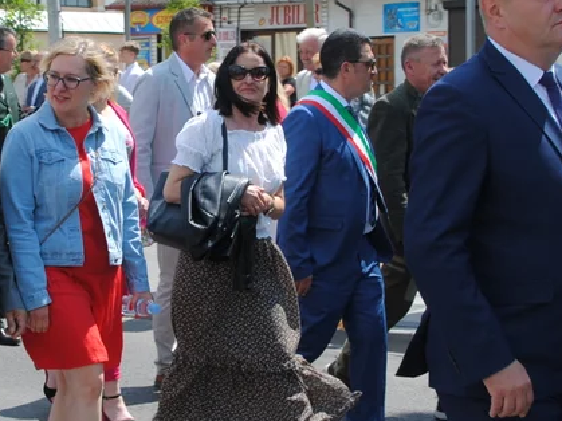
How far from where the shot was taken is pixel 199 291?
537 centimetres

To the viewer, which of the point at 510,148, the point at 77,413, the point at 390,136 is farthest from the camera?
the point at 390,136

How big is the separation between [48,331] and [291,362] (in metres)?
1.13

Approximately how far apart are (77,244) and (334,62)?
5.77 feet

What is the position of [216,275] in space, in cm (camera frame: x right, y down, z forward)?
(-27, 27, 535)

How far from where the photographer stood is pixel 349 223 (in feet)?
18.8

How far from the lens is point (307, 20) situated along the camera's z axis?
31.2 meters

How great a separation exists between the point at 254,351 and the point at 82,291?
2.82 feet

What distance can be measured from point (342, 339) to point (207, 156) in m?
3.37

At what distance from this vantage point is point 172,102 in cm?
751

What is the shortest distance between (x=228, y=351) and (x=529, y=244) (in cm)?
242

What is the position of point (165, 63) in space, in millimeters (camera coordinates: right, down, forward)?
(-694, -883, 7625)

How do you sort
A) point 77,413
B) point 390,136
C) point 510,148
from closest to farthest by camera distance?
point 510,148 → point 77,413 → point 390,136

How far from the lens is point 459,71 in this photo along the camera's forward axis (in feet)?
10.4

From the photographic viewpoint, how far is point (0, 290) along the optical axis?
15.0ft

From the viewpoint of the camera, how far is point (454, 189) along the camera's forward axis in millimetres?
3049

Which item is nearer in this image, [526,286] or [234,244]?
[526,286]

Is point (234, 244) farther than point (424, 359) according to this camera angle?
Yes

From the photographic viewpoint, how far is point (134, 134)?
7.55 m

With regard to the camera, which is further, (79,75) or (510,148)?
(79,75)

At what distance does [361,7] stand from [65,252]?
2706 cm

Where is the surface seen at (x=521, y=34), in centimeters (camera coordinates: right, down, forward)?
(60, -44, 319)

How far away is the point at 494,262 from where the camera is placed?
310 centimetres
